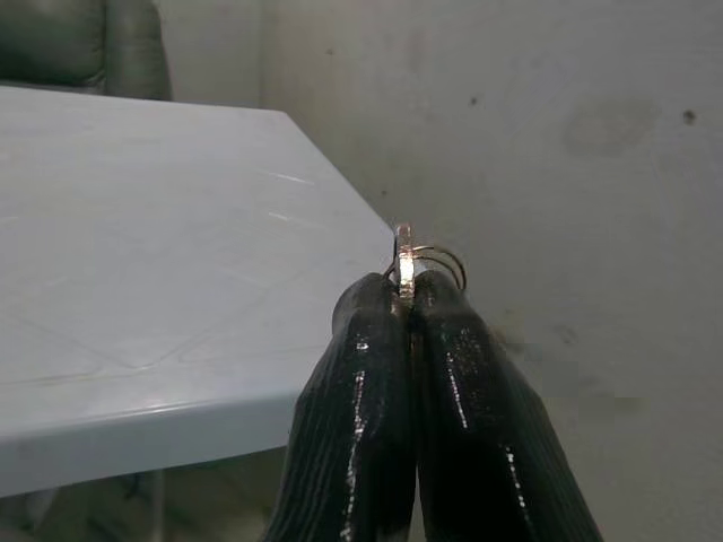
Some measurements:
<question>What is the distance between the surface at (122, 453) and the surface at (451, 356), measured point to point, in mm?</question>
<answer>206 mm</answer>
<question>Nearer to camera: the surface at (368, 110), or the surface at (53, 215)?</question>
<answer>the surface at (53, 215)</answer>
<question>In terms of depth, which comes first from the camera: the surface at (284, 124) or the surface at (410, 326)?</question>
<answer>the surface at (410, 326)</answer>
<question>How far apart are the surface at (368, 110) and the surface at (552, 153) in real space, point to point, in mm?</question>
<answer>466 mm</answer>
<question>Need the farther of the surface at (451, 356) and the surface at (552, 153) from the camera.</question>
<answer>the surface at (552, 153)</answer>
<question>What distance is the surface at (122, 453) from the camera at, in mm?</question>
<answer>213 mm</answer>
